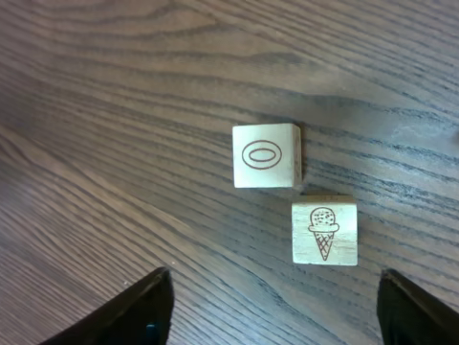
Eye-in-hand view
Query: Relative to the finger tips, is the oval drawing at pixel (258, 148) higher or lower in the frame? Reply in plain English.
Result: The oval drawing at pixel (258, 148) is higher in the frame.
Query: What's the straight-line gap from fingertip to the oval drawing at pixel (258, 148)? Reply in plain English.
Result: About 7.1 cm from the oval drawing at pixel (258, 148).
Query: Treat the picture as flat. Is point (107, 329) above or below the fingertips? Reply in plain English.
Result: In the picture, point (107, 329) is below the fingertips.
